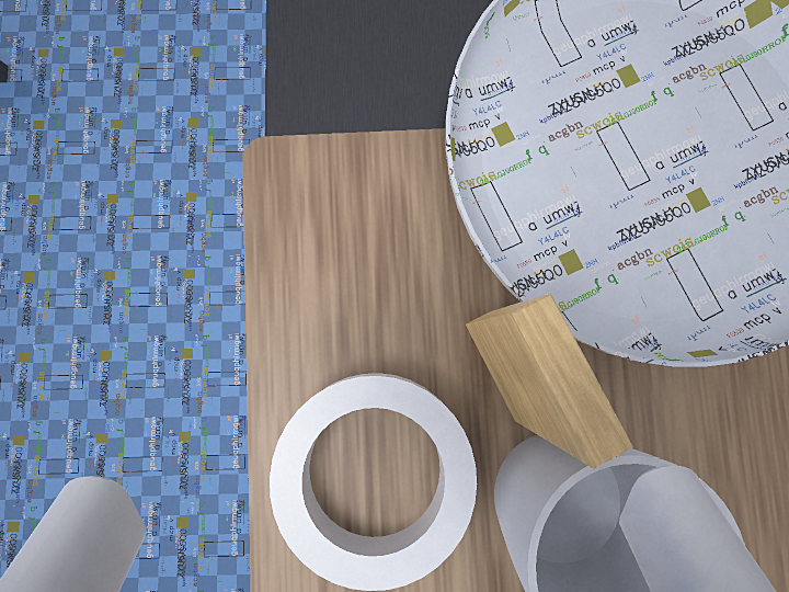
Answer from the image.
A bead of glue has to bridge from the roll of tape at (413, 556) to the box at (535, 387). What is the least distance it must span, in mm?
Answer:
31
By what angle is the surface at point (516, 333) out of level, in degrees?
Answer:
89
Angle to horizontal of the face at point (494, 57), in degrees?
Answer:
31
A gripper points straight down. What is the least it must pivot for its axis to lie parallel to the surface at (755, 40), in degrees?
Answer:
66
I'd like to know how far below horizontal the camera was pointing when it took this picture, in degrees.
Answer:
84
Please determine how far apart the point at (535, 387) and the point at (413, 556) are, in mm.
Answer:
119
